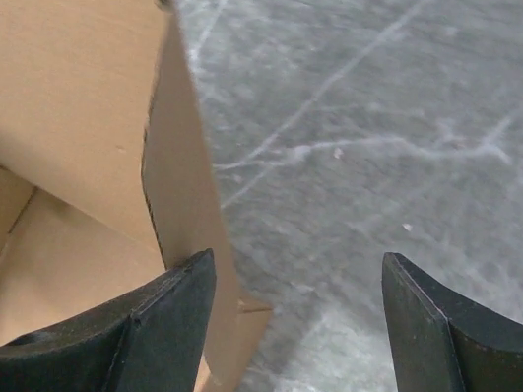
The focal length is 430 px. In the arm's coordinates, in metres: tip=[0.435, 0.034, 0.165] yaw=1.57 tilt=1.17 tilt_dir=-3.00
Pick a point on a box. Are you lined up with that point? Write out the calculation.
Box: pixel (44, 228)
Where the gripper would land if it went straight down: (382, 296)
Error right in the picture: about -0.317 m
Error up in the picture: about 0.069 m
Picture right, in the arm's axes = (cos(yaw), sin(yaw)) = (cos(1.57), sin(1.57)) = (0.001, 1.000)
Picture up, in the arm's axes = (-sin(yaw), cos(yaw)) = (-1.000, 0.001)
Move = error right * picture right + error up * picture up = -0.317 * (0.001, 1.000) + 0.069 * (-1.000, 0.001) = (-0.069, -0.317) m
Goal = tip + move = (0.435, 0.034) + (-0.069, -0.317) = (0.366, -0.283) m
Distance to move = sqrt((-0.069)^2 + (-0.317)^2) = 0.324 m
Lined up (within 0.02 m)? 0.324 >= 0.02, so no
